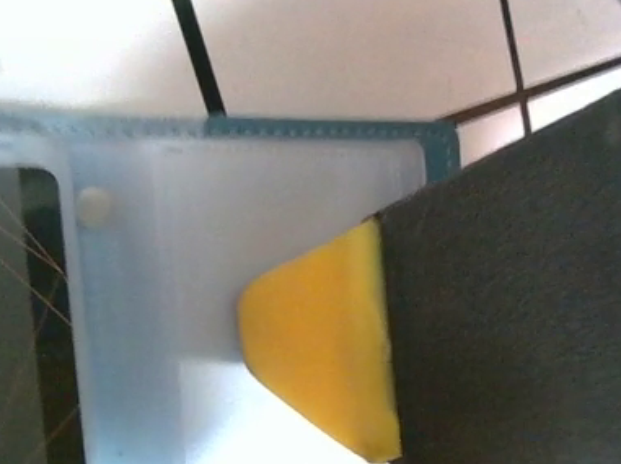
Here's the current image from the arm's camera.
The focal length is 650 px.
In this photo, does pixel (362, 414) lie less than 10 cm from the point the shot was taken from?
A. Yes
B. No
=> A
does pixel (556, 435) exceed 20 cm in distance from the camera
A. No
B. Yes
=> A
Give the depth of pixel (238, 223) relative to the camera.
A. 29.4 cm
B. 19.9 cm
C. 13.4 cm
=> C
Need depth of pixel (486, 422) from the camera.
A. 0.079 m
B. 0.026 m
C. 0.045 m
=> A
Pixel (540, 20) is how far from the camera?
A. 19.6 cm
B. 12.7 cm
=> A
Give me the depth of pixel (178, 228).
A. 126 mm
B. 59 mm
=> A
